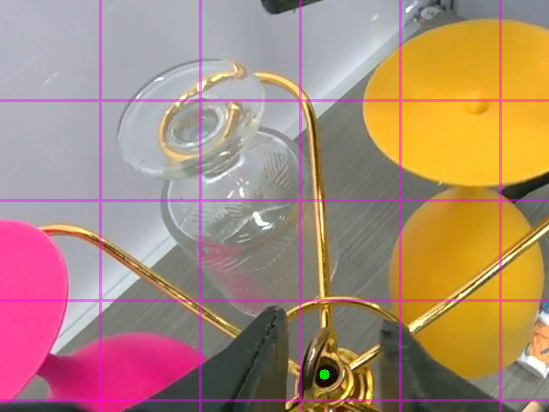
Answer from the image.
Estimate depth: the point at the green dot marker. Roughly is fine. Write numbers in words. Fifteen centimetres
